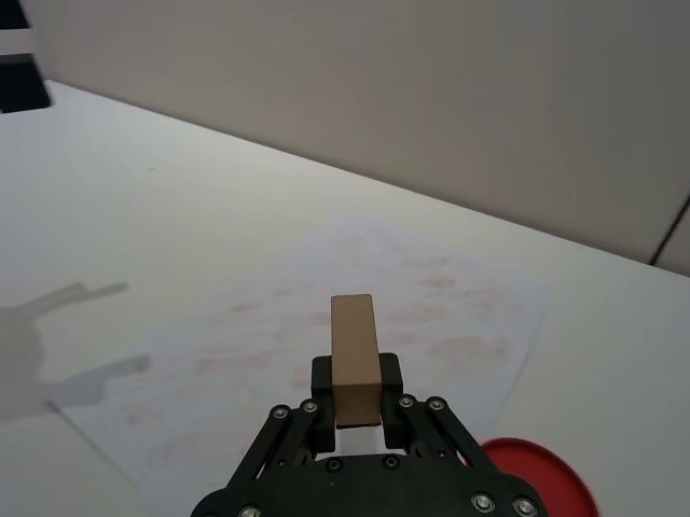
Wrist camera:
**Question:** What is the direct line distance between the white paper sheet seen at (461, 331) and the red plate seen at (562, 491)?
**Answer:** approx 11.7 cm

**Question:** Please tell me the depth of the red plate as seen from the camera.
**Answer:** 21.0 cm or so.

